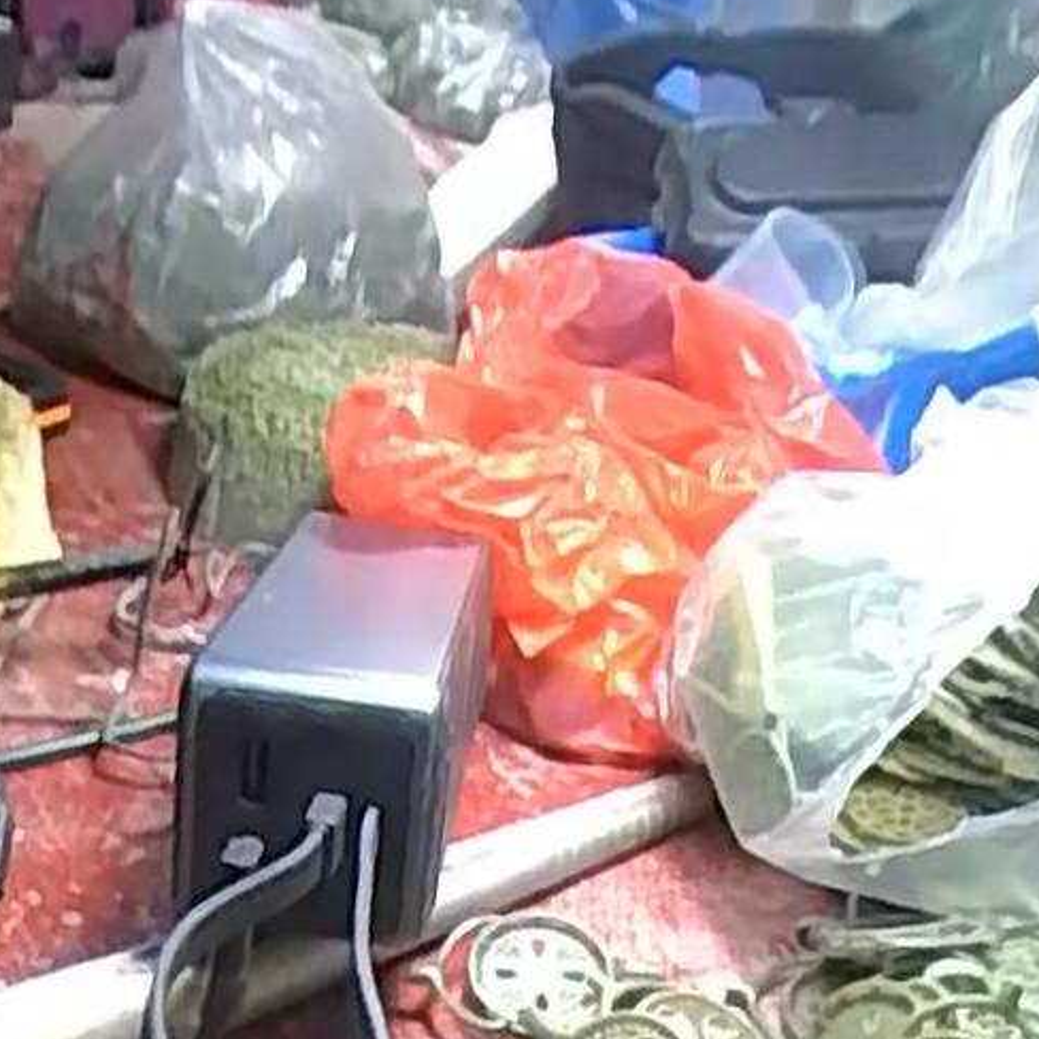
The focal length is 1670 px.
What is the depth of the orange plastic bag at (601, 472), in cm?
46.5
